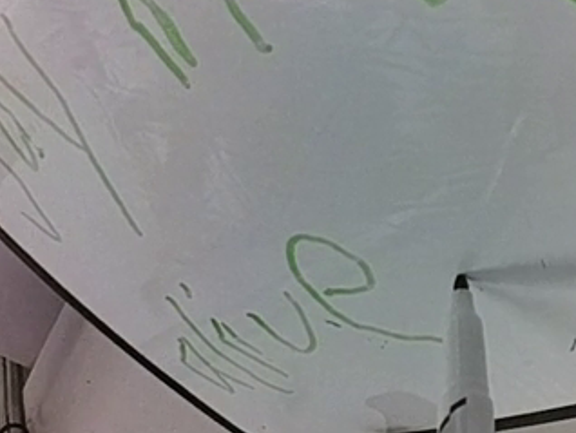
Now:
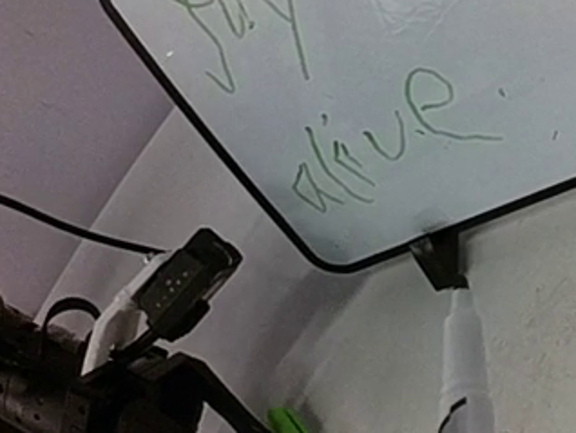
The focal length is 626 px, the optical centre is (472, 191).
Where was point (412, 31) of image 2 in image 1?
[271, 173]
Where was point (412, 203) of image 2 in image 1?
[349, 403]
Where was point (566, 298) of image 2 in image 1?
out of view
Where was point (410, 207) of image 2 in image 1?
[349, 405]
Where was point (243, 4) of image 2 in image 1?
[19, 121]
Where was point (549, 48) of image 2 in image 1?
[552, 208]
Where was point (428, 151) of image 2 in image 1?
[354, 348]
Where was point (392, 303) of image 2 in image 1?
out of view
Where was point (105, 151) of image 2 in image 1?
hidden
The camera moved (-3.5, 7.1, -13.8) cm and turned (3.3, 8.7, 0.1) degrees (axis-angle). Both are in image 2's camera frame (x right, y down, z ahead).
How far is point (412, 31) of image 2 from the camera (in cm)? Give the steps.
Match in image 1: (271, 173)
Lens distortion: too large to triangulate
Estimated depth: about 25.7 cm
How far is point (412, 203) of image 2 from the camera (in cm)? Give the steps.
Match in image 1: (349, 403)
Lens distortion: too large to triangulate
Estimated depth: about 31.2 cm
